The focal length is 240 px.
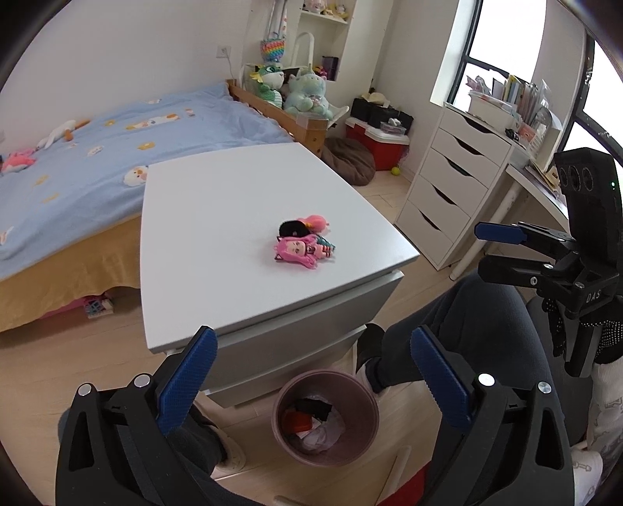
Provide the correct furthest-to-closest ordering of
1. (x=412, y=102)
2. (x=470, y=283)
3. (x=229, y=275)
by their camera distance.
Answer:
(x=412, y=102), (x=470, y=283), (x=229, y=275)

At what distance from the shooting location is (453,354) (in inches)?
3.14

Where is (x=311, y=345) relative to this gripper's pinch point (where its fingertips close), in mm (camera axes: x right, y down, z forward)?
(-5, 101, 253)

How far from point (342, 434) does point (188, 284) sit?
1.749 ft

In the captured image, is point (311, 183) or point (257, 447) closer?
point (311, 183)

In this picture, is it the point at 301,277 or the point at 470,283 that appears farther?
the point at 470,283

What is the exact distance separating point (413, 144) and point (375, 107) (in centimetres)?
40.4

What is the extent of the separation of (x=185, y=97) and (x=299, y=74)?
703 mm

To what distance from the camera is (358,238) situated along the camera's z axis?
31.4cm

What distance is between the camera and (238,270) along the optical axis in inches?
9.66

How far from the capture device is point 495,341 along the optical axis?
0.22m

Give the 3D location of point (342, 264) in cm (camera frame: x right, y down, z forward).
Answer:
(3.3, 0.0, 27.8)

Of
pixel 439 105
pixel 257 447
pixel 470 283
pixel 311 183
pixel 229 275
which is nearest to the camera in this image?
pixel 229 275

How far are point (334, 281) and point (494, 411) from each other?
8.50 inches

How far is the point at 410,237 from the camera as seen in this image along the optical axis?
1.15 m

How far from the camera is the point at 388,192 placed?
145.6cm

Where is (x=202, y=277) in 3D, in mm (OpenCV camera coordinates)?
(-116, 14, 230)

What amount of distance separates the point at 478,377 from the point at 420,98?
1885 millimetres

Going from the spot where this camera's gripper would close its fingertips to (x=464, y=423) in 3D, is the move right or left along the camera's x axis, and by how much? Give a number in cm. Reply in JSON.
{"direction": "right", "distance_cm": 4.9}

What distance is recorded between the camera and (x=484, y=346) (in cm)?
23.0

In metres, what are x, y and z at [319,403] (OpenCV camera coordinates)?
(0.012, 0.351, 0.532)

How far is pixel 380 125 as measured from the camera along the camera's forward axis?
1411 mm

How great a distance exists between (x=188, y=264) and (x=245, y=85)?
1.29 metres

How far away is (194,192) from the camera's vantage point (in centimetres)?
32.6

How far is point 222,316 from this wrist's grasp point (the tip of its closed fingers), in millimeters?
115

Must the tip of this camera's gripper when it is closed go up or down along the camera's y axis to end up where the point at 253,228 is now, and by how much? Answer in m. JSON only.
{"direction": "up", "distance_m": 0.079}

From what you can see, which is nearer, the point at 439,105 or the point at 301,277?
the point at 301,277
